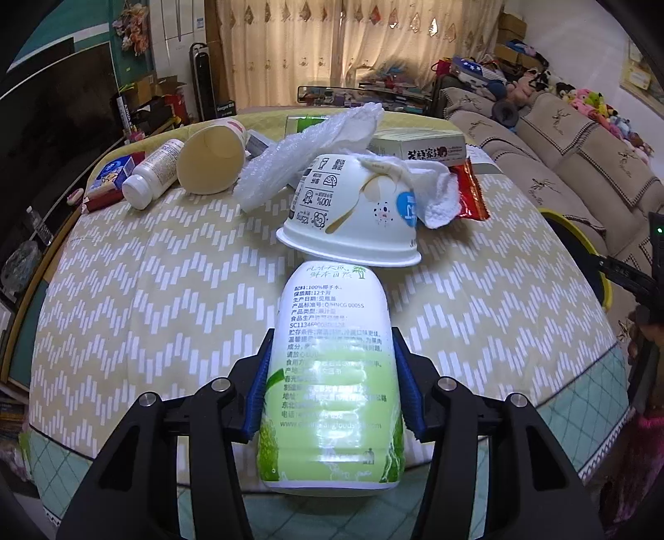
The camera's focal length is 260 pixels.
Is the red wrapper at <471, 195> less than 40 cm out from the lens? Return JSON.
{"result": true}

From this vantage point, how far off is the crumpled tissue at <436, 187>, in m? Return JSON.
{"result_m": 0.160}

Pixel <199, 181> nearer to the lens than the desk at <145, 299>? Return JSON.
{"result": false}

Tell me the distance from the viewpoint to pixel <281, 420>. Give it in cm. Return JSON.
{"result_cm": 7.2}

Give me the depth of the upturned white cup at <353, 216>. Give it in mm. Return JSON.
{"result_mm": 124}

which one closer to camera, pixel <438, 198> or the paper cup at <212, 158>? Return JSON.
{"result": "pixel <438, 198>"}

